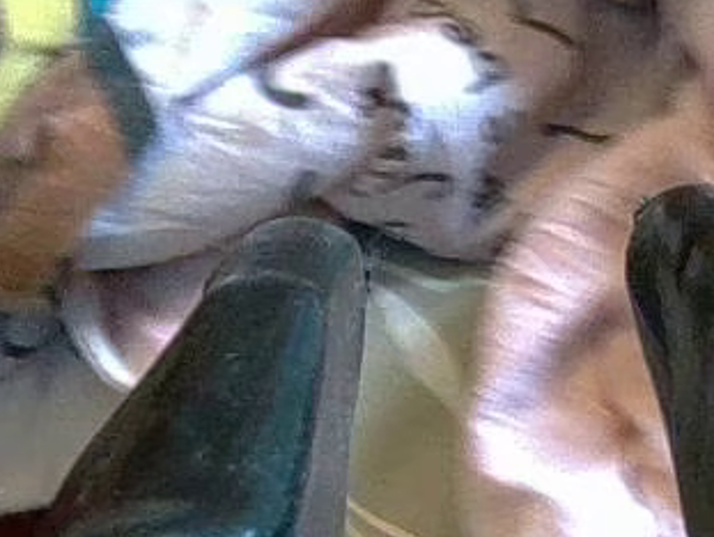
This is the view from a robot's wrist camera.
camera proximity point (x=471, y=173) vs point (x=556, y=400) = point (x=556, y=400)
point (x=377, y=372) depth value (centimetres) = 24.1
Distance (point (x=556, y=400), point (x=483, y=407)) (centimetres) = 1.6
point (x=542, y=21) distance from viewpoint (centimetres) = 26.2
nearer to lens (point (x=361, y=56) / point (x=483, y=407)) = point (x=483, y=407)
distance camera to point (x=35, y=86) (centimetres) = 22.5
